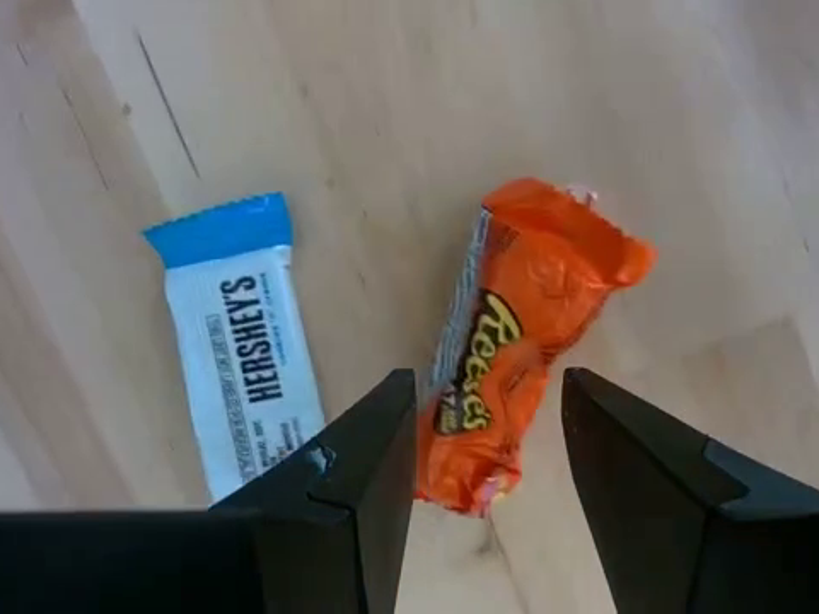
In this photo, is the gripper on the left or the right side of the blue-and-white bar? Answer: Right
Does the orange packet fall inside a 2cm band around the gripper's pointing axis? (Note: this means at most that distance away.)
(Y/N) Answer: Y
